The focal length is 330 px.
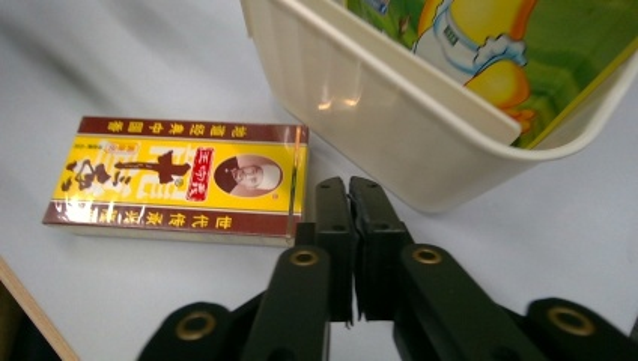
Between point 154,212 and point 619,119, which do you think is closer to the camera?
point 154,212

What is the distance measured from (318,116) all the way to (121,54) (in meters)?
0.151

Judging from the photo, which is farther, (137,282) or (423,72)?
(137,282)

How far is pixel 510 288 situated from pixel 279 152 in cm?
13.5

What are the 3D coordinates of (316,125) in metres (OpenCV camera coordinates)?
(-0.001, -0.030, 0.178)

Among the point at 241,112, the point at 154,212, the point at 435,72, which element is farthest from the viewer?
the point at 241,112

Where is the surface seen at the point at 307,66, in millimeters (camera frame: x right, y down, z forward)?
(-4, -46, 132)

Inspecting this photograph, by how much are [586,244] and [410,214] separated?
0.094 m

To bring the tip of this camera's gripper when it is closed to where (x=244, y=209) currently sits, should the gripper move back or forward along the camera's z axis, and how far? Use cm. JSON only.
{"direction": "forward", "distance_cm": 4.1}

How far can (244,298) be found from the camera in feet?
0.535

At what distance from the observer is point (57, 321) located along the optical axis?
0.521 feet

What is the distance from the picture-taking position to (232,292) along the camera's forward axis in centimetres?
16.4

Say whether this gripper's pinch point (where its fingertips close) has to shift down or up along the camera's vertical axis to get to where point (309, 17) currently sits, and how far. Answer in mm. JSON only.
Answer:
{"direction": "up", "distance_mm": 59}

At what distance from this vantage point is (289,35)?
0.405 feet

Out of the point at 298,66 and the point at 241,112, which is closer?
the point at 298,66

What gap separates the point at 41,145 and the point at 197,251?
0.393 feet

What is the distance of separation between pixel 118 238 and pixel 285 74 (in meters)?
0.123

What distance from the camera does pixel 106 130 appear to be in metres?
0.170

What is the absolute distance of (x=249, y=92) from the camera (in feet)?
0.680

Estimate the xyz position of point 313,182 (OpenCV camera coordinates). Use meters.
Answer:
(-0.003, 0.001, 0.185)

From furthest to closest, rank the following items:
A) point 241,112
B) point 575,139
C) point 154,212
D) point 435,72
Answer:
point 241,112
point 154,212
point 435,72
point 575,139

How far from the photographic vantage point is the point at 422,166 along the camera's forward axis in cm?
12.4

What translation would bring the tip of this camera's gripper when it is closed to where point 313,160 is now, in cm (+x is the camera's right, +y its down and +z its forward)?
(-1.2, -1.8, 7.7)

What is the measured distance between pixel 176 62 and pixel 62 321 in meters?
0.161

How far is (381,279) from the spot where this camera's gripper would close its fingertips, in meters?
0.041

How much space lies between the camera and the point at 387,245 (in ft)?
0.241

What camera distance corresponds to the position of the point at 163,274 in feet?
0.547
